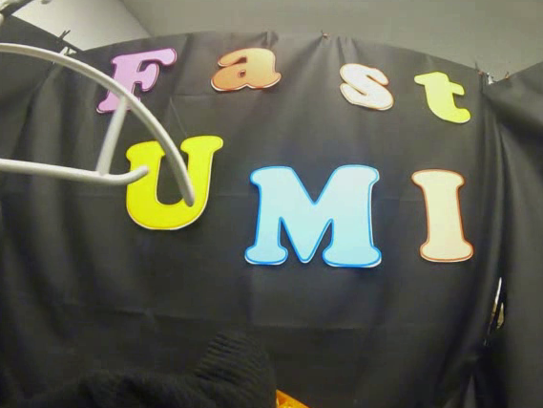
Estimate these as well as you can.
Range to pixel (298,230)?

about 31.0 in

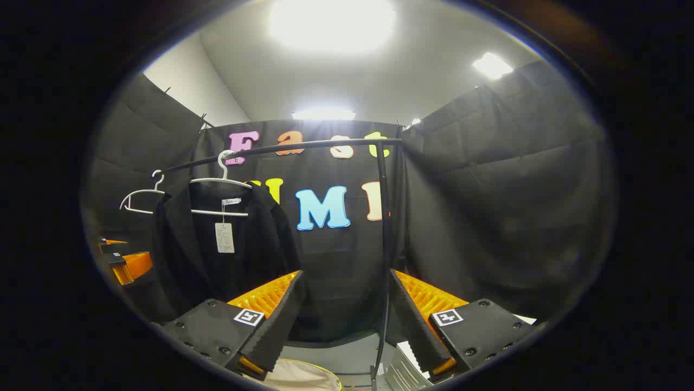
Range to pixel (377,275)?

about 41.0 in

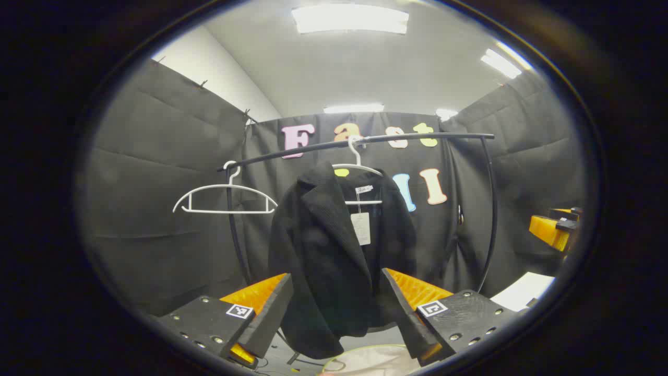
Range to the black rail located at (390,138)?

about 16.8 in

